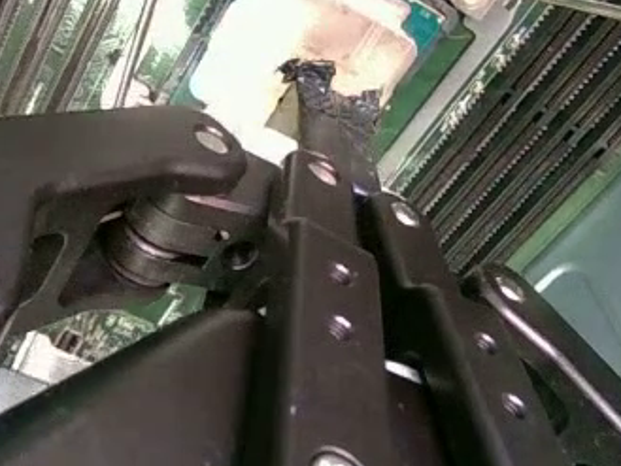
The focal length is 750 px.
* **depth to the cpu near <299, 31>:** 167 mm
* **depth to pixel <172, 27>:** 171 mm
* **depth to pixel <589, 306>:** 197 mm
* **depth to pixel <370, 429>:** 72 mm
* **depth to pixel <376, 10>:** 166 mm
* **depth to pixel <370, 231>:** 123 mm
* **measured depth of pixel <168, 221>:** 106 mm
